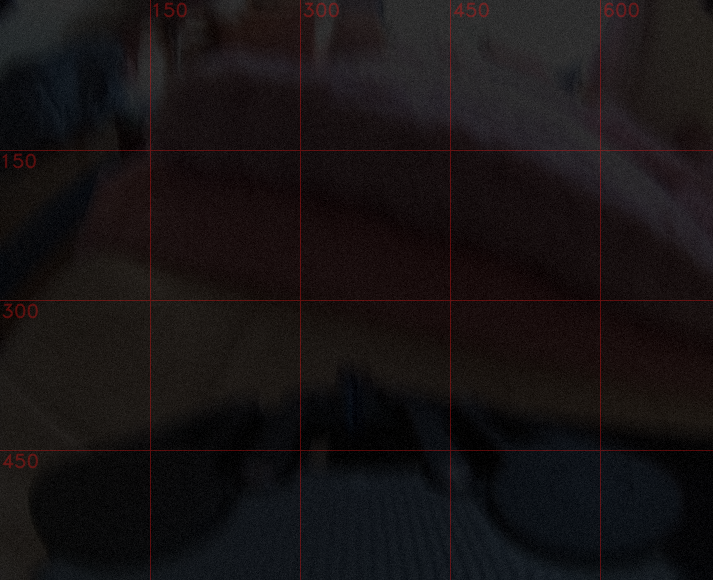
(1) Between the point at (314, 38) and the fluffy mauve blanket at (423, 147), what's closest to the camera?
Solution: fluffy mauve blanket at (423, 147)
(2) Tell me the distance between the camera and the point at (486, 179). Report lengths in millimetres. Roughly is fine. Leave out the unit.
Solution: 238
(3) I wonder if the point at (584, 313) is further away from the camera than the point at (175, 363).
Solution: yes
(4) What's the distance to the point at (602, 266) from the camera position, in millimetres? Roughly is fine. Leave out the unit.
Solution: 243
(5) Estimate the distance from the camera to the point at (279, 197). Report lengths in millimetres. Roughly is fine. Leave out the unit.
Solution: 274
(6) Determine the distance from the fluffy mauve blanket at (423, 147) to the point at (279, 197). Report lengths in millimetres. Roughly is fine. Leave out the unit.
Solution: 129
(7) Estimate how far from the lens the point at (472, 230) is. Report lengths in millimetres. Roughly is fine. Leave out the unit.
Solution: 255
